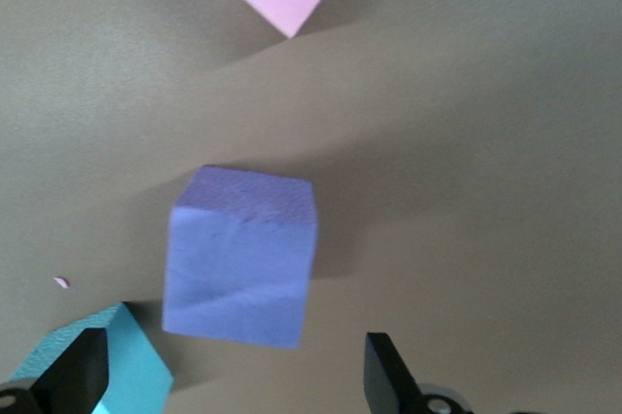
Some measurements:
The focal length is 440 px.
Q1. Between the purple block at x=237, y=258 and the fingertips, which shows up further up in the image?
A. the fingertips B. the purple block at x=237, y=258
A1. B

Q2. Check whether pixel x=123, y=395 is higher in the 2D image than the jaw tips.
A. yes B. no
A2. B

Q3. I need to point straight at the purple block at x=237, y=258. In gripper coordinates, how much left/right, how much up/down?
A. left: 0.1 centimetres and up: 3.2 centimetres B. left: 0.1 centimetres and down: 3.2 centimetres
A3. A

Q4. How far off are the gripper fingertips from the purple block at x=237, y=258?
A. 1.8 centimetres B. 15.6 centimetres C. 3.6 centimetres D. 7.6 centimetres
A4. C

